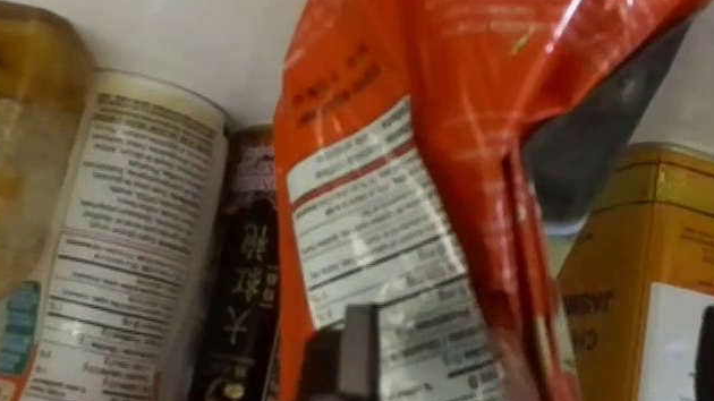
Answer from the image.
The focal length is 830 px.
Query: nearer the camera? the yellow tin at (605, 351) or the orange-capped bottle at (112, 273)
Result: The yellow tin
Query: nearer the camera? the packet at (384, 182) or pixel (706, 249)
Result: The packet at (384, 182)
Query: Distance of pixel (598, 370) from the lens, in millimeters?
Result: 228 mm
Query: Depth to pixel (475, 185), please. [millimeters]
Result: 149 mm
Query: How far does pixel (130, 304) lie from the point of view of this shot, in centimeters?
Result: 27.4 cm
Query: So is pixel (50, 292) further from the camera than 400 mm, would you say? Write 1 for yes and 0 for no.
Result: 0
